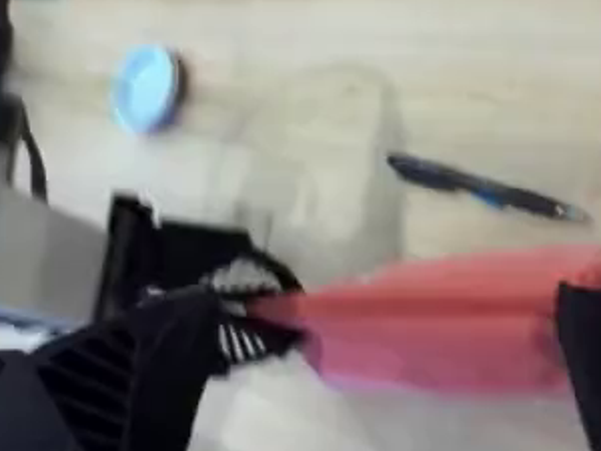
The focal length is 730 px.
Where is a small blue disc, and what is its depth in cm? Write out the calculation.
Position in the image: (151, 89)
Opposite edges: (149, 45), (149, 135)
Apparent span = 135 - 45 = 90 px
True span: about 8.3 cm
Depth = focal length * true span / apparent span = 730 * 8.3 / 90 = 67.3 cm
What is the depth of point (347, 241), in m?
0.520
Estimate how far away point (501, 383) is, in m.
0.402
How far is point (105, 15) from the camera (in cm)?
72.7
